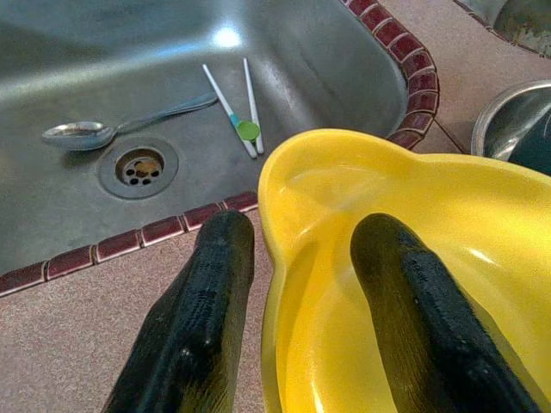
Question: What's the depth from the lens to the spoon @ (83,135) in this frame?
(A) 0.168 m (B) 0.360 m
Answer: B

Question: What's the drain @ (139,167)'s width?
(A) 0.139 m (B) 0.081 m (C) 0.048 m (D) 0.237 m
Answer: B

